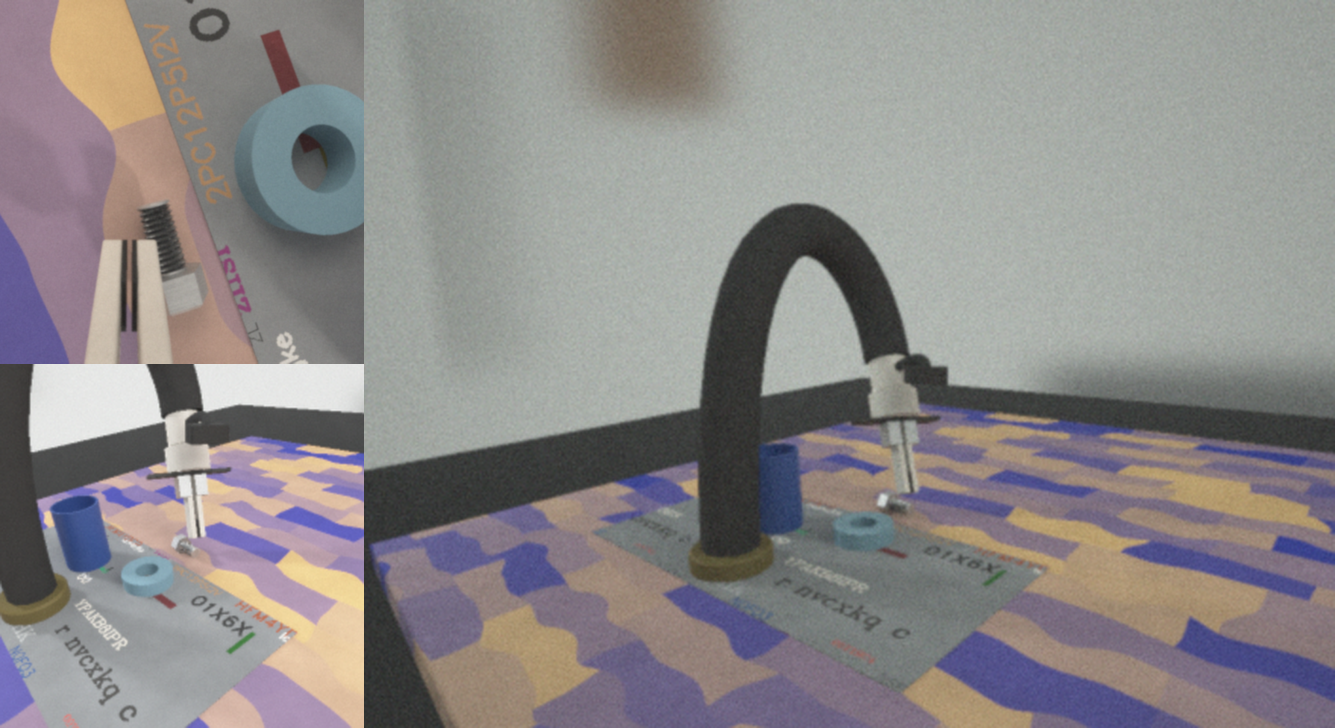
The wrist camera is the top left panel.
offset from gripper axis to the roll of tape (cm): right: 10.3, up: 3.8
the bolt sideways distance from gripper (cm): right: 1.9
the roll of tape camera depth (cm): 16.5
